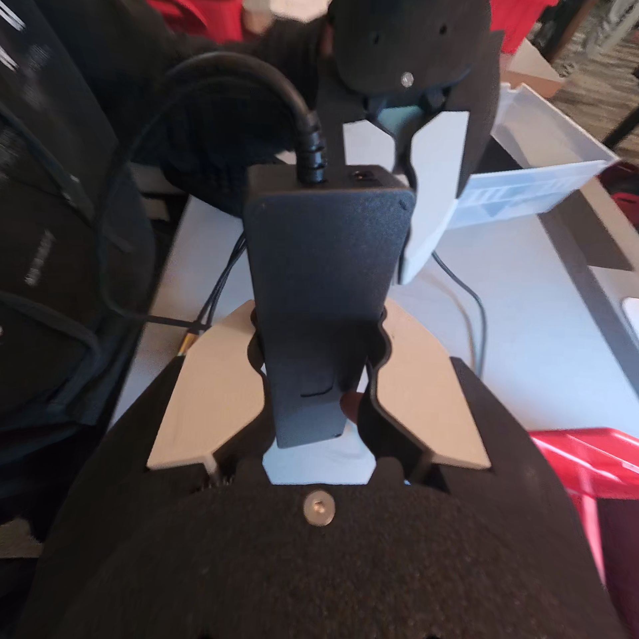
* **farther object (the point at (25, 125) | the point at (563, 106)):** the point at (563, 106)
* **farther of the point at (635, 242) and the point at (344, 236):** the point at (635, 242)
* **farther item, the point at (591, 488) vs the point at (508, 119):** the point at (508, 119)
* **est. distance the point at (508, 119) to the point at (53, 373):** 74.5cm
* **direct distance the point at (591, 488)–the point at (563, 106):** 397.1cm
* **the point at (53, 373) depth (from camera):** 21.0cm
